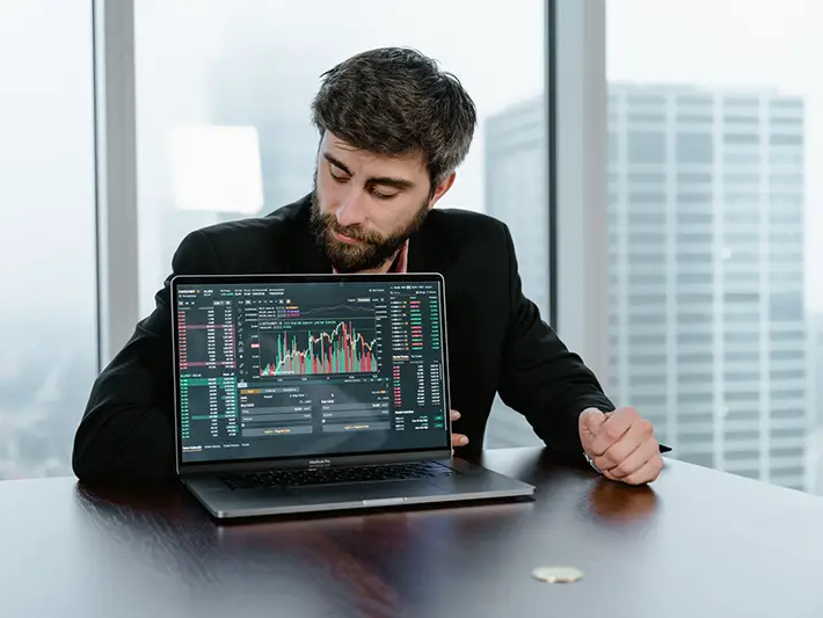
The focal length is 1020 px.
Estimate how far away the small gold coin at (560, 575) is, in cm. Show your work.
Edges: (531, 574), (583, 574)
Real size ≈ 4.6 cm
Size in the image = 583 - 531 = 52 px
Depth = focal length · real size / size in the image = 1020 · 4.6 / 52 = 90.2 cm
